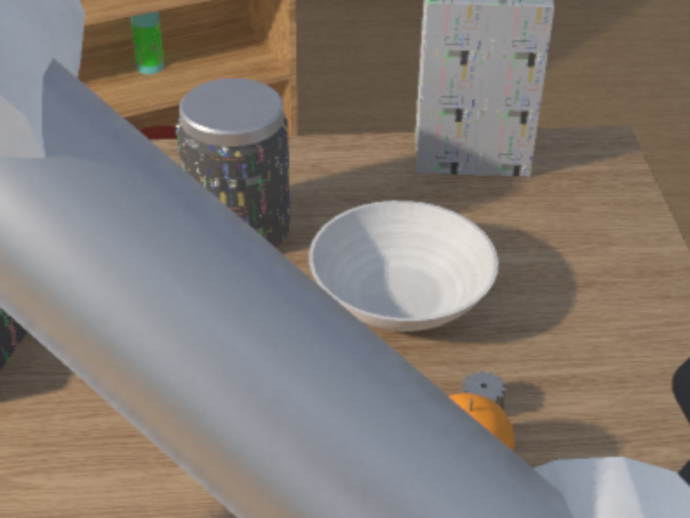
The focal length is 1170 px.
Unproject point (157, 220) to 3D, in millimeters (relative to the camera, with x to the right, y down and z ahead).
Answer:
(-65, -13, 407)

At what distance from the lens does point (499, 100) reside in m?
1.02

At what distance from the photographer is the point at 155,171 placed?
1.378 ft

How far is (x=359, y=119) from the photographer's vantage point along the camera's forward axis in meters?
2.83

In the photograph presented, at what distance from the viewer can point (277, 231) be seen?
3.193 feet

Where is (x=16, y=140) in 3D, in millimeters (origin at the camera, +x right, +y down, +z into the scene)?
(-112, -40, 403)

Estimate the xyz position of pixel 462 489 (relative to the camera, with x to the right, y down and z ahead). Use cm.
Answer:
(3.9, 7.7, 38.8)

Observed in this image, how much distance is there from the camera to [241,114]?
915mm

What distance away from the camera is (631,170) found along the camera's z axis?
3.562 feet

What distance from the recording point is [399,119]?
2830 mm

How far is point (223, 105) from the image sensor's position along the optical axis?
924 mm

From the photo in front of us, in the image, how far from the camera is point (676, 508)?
417 millimetres
